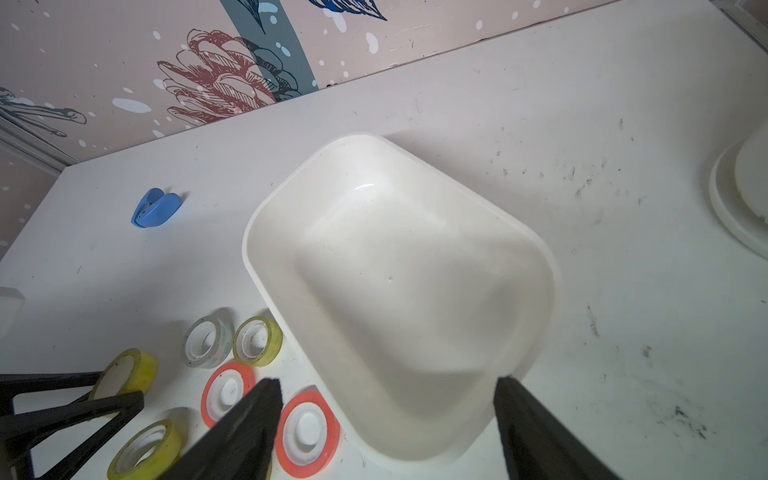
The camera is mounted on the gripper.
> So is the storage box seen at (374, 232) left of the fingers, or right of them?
left
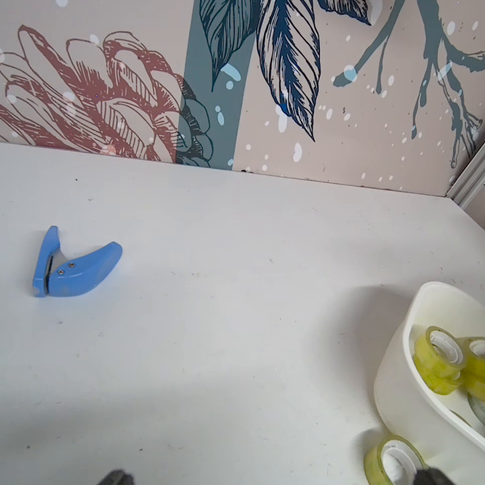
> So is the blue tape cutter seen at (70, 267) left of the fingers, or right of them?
left
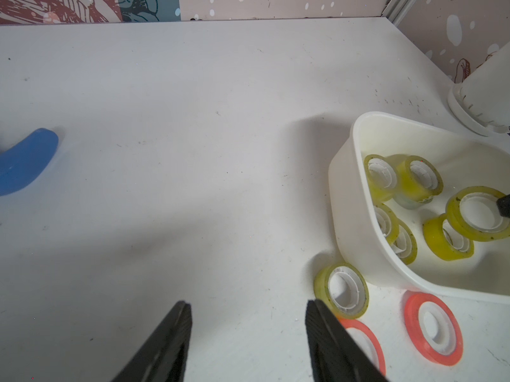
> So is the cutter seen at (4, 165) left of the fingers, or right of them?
left
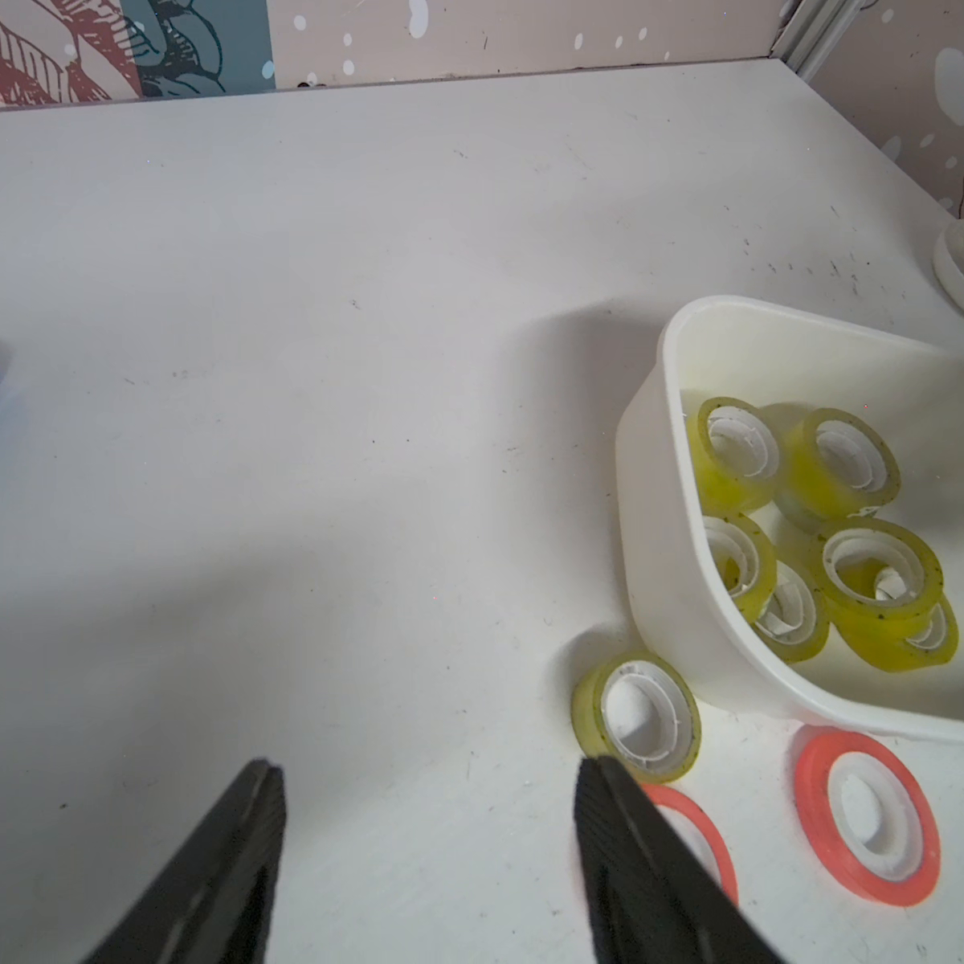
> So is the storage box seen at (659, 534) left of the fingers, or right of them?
right
